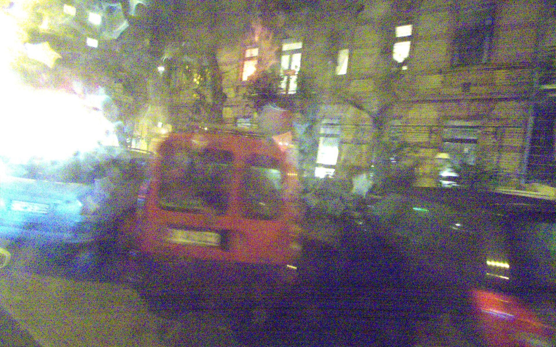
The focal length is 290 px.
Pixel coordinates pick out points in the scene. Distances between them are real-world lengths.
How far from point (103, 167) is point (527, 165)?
1092 centimetres

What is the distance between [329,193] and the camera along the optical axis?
25.1 ft

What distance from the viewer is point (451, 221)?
6.91 feet

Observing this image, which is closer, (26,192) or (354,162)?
(26,192)

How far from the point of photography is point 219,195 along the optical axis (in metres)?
2.46

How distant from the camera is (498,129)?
27.7ft

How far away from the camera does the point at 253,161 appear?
2553 mm

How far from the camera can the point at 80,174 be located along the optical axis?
146 inches

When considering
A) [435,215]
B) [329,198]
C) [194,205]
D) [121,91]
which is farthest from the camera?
[121,91]

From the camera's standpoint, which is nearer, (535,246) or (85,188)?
(535,246)

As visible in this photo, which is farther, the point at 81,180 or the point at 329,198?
the point at 329,198

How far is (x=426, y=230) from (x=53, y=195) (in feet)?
13.6

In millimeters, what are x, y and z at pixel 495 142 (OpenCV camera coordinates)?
(6865, -1189, 9090)

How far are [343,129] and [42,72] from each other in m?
36.1

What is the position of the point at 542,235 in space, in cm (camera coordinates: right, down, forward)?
(140, 28, 152)

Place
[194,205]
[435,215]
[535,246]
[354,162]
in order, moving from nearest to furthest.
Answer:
[535,246]
[435,215]
[194,205]
[354,162]

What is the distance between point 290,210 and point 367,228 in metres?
1.34

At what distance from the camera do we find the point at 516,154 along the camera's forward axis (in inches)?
348

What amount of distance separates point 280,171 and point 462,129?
350 inches

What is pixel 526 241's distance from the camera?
1.60m

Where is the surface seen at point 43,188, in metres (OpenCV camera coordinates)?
(-2.90, 0.08, 3.51)

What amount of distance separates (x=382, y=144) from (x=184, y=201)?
21.0ft

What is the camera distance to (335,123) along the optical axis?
12132 millimetres
